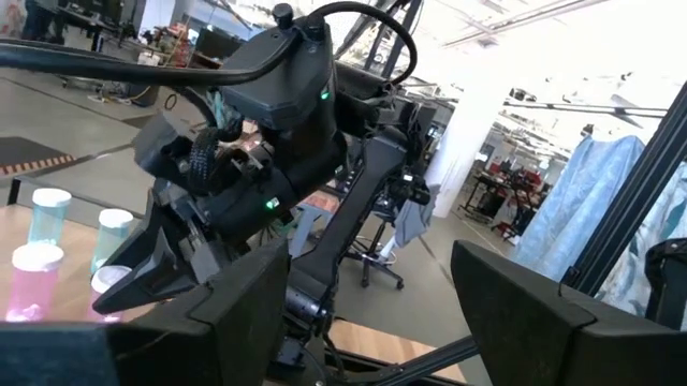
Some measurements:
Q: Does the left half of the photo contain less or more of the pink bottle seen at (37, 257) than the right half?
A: More
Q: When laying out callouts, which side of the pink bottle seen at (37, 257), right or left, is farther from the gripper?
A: Left
